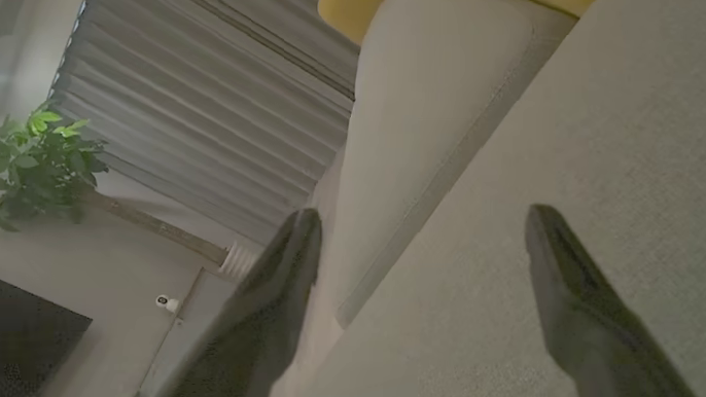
Prompt: What's the camera depth reading for the spot at pixel x=129, y=165 in centimetres? Reply in plain English.
Response: The camera sees the spot at pixel x=129, y=165 at a depth of 426 cm.

Prompt: What's the camera depth reading for the spot at pixel x=282, y=73 in centimetres? Reply in plain English.
Response: The camera sees the spot at pixel x=282, y=73 at a depth of 386 cm.

Prompt: What's the camera depth reading for the spot at pixel x=427, y=347 in centimetres? Reply in plain English.
Response: The camera sees the spot at pixel x=427, y=347 at a depth of 34 cm.

Prompt: What's the camera depth reading for the spot at pixel x=661, y=280 in centimetres? Reply in plain English.
Response: The camera sees the spot at pixel x=661, y=280 at a depth of 19 cm.

Prompt: What's the camera depth reading for the spot at pixel x=163, y=227 in centimetres? Reply in plain English.
Response: The camera sees the spot at pixel x=163, y=227 at a depth of 375 cm.

Prompt: What's the camera depth reading for the spot at pixel x=657, y=1 in centimetres? Reply in plain English.
Response: The camera sees the spot at pixel x=657, y=1 at a depth of 30 cm.

